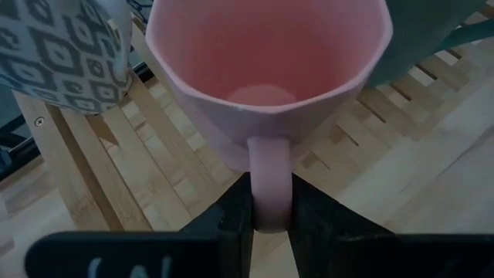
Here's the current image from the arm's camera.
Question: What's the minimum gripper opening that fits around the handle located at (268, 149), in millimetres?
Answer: The handle located at (268, 149): about 14 millimetres.

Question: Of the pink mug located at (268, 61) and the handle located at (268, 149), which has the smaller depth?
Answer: Looks like the handle.

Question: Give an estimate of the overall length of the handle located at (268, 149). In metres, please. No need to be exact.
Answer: My estimate is 0.03 metres.

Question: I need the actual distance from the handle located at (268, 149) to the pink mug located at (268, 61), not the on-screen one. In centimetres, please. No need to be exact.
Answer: Roughly 8 centimetres in a straight line.

